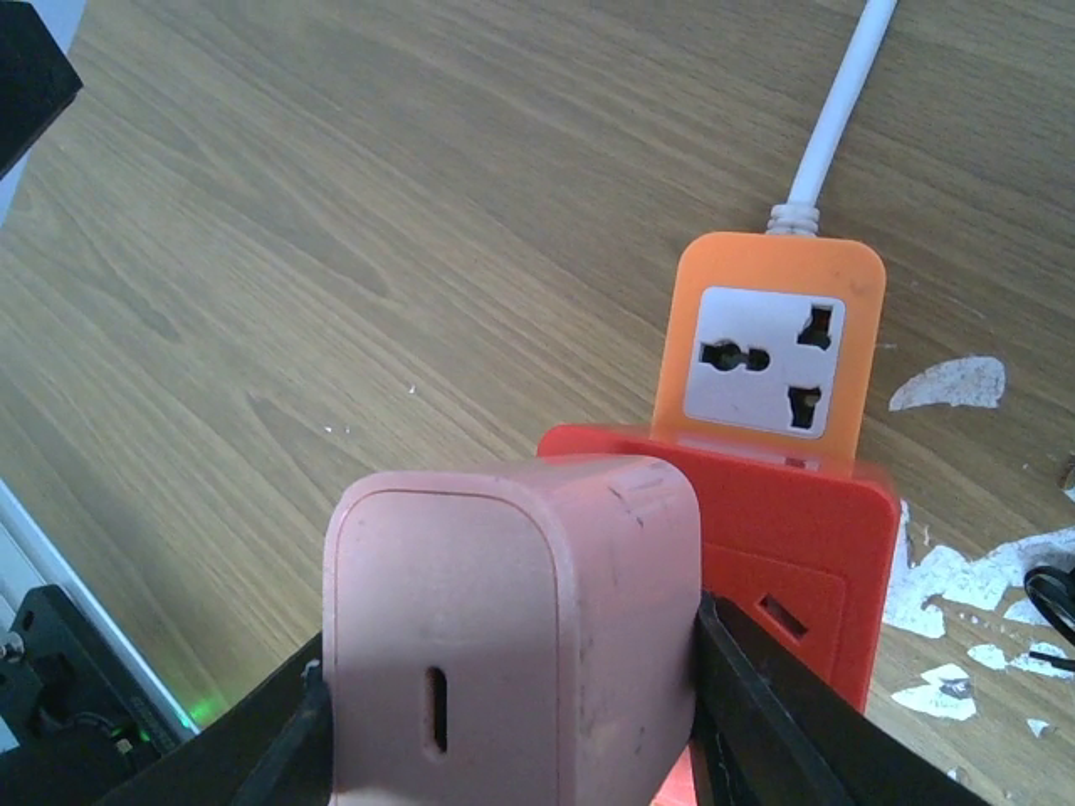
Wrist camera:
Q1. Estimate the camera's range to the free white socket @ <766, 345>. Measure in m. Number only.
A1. 0.160

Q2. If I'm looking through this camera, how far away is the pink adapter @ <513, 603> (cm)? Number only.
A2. 6.4

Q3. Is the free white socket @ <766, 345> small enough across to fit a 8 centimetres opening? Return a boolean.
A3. True

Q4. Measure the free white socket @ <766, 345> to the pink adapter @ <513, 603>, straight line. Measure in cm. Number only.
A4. 11.7

